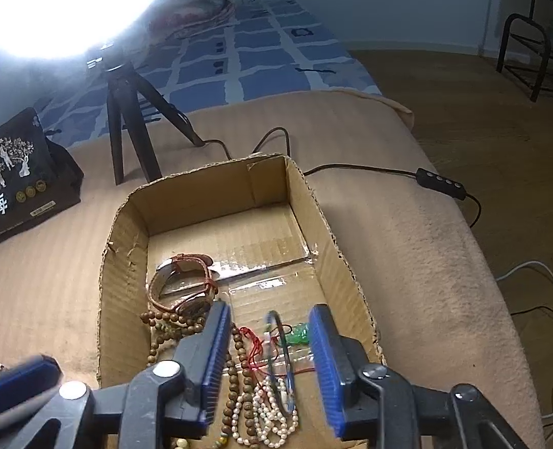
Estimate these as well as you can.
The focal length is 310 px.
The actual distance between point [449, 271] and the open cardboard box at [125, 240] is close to 30.5 cm.
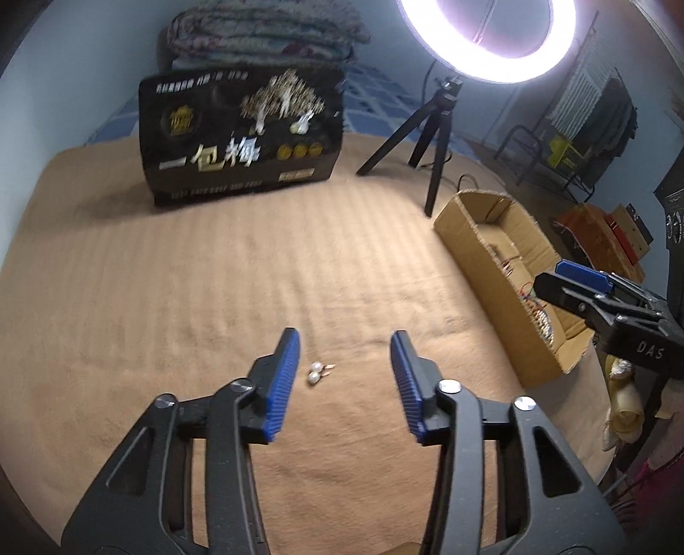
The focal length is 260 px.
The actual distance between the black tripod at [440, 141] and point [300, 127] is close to 18.9 cm.
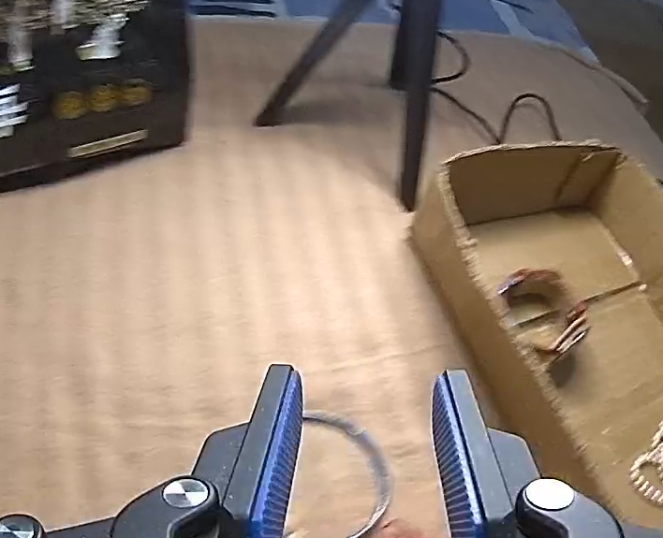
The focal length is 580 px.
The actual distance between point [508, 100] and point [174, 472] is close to 41.3 cm.
